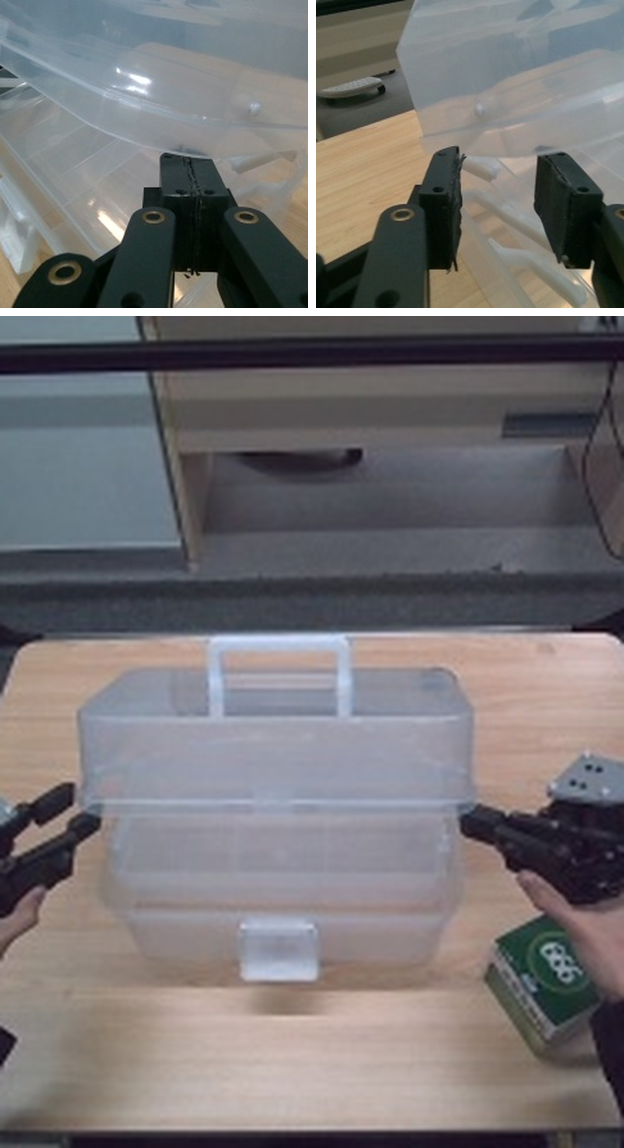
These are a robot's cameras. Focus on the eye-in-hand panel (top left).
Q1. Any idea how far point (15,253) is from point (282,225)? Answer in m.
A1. 0.247 m

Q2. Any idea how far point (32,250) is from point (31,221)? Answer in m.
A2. 0.027 m

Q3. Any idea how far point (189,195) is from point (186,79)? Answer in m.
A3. 0.047 m

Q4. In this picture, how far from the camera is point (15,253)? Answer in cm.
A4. 23.2 cm

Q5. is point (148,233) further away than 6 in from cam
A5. No

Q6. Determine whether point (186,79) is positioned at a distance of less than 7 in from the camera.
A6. Yes

